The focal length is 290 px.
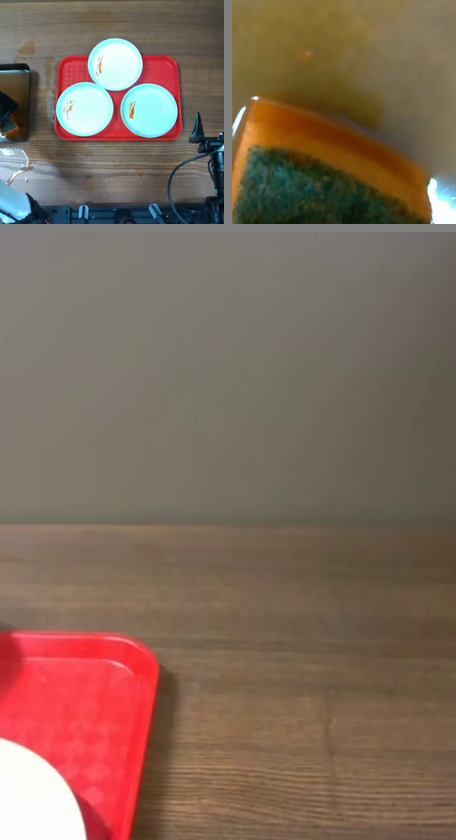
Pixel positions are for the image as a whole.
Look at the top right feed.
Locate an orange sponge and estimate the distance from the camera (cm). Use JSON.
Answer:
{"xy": [322, 197], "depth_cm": 6.5}

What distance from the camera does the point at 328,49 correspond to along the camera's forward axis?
7.9 centimetres

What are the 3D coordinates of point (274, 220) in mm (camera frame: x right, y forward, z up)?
(-16, 66, -25)

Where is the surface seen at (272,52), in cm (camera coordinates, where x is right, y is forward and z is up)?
(-1.9, 7.6, 1.6)

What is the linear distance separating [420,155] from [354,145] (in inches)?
1.06

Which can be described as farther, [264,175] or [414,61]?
[414,61]

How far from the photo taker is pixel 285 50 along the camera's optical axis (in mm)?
77

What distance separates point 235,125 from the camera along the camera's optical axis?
3.15 inches

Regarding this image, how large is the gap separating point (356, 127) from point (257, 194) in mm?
36

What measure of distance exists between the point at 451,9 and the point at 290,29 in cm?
4.3

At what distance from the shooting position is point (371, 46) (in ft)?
0.267

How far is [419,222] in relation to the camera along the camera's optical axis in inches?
2.91

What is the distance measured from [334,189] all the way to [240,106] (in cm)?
3.5

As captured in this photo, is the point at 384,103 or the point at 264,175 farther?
the point at 384,103

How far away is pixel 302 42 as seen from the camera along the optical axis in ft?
0.252

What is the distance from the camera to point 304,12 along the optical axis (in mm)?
75

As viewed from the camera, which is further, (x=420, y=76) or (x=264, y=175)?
(x=420, y=76)

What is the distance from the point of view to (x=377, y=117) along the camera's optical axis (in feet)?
0.289
